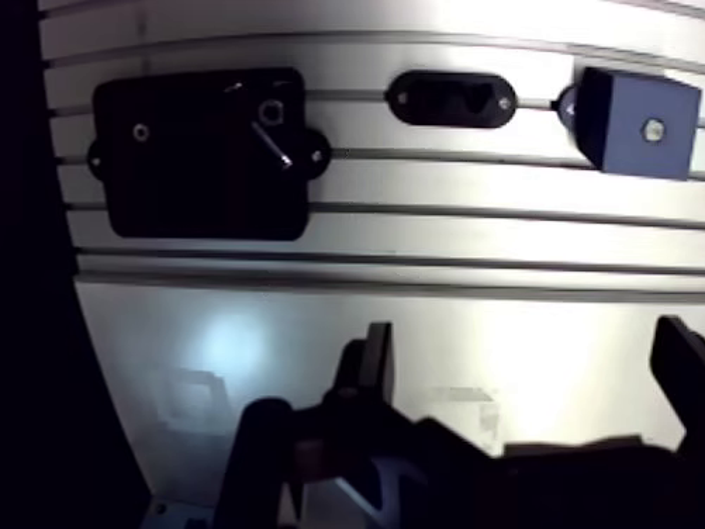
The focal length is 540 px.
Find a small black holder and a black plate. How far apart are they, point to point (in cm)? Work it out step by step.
Small black holder: at (451, 100), depth ≈ 41.5 cm
Black plate: at (175, 169), depth ≈ 43.8 cm
Offset in the image plane ≈ 24.8 cm
Depth offset = 43.8 − 41.5 = 2.3 cm
Total distance = √(offset in the image plane² + depth offset²) = √(24.8² + 2.3²) = 24.9 cm
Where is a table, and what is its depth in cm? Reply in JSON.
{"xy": [442, 239], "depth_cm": 48.3}
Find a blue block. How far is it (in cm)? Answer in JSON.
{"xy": [640, 124], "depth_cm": 36.5}
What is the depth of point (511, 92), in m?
0.416
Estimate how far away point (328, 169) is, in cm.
45.3
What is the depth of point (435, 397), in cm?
55.2
